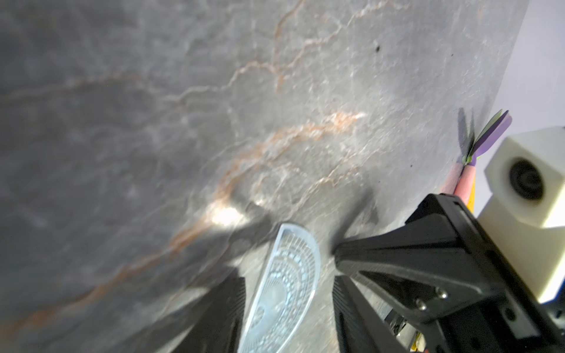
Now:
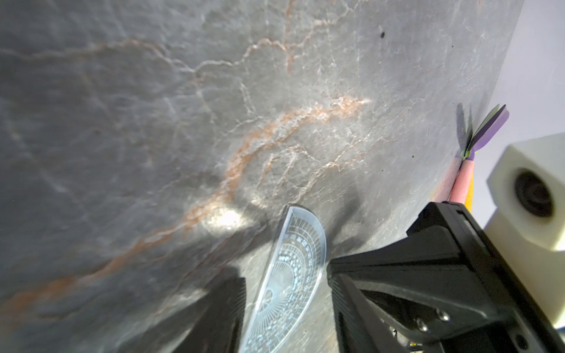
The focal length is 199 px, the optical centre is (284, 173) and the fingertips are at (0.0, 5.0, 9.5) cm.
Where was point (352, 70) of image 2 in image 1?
[346, 86]
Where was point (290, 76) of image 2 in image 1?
[280, 96]
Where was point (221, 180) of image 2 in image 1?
[209, 203]
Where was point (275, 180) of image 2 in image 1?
[266, 199]
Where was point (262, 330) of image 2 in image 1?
[254, 345]
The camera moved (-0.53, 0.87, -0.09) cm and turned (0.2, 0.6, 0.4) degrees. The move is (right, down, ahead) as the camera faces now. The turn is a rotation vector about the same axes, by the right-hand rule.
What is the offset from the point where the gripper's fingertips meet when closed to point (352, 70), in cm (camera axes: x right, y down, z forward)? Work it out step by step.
Same point in image 1: (346, 86)
Lens distortion: small, but non-square pixels can throw off triangulation
Estimated depth ≈ 10.8 cm
Right of the camera ≈ 3.7 cm
Down from the camera ≈ -5.3 cm
From the fingertips = (right, down, depth) - fingertips = (3.7, -5.3, 10.8) - (0.0, 5.0, 9.5) = (3.7, -10.3, 1.3) cm
Between the fingers? no
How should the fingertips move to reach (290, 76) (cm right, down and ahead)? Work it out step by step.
Same point in image 1: (280, 96)
Lens distortion: small, but non-square pixels can throw off triangulation
Estimated depth ≈ 8.4 cm
Right of the camera ≈ 0.3 cm
Down from the camera ≈ -3.9 cm
From the fingertips = (right, down, depth) - fingertips = (0.3, -3.9, 8.4) - (0.0, 5.0, 9.5) = (0.3, -8.9, -1.1) cm
Between the fingers? no
